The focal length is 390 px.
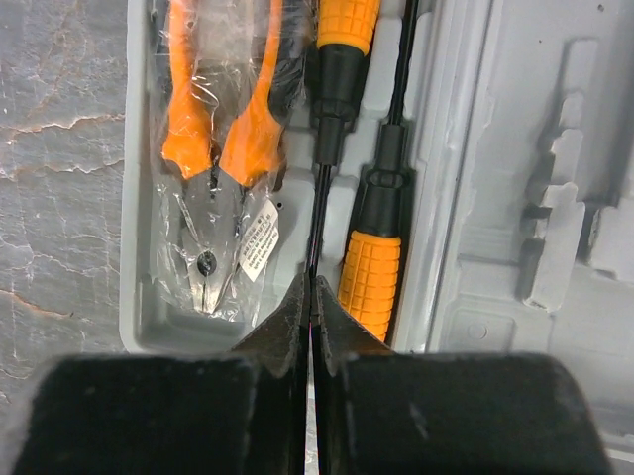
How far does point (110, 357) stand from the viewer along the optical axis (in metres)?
0.04

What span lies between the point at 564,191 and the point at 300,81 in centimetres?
10.4

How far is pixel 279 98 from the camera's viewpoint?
142 millimetres

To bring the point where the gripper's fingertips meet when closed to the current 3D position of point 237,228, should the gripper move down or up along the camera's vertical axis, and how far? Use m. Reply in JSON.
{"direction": "up", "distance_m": 0.022}

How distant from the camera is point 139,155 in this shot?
0.15 metres

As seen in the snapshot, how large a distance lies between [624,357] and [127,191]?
0.22 meters

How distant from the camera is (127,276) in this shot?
0.17 meters

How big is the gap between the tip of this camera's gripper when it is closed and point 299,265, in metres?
0.01

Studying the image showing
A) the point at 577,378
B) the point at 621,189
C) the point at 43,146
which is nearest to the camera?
the point at 621,189

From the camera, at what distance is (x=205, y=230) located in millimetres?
157

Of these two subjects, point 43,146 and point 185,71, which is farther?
point 43,146

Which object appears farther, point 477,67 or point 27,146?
point 27,146

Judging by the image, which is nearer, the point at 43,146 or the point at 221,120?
the point at 221,120

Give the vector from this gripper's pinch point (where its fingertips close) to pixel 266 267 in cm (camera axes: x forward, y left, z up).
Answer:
(1.1, 1.8, 0.6)

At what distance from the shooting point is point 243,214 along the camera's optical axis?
0.488 ft

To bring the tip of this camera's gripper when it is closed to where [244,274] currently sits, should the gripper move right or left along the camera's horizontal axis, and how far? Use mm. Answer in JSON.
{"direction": "left", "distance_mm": 28}

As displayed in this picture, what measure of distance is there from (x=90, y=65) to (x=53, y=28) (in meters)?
0.02

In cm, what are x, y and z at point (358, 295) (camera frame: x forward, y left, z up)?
(14.9, -1.6, -2.2)

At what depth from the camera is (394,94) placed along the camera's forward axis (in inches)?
5.64

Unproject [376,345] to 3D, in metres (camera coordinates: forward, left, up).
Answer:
(0.084, -0.013, -0.023)

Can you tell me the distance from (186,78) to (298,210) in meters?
0.06

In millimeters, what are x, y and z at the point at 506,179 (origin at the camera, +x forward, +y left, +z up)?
(146, -72, 22)

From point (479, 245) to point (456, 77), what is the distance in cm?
6.5

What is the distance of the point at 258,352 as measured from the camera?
0.258 feet

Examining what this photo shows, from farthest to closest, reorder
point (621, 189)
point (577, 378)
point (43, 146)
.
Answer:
1. point (43, 146)
2. point (577, 378)
3. point (621, 189)

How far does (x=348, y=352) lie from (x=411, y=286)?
8.6 cm

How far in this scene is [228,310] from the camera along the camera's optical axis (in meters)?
0.17
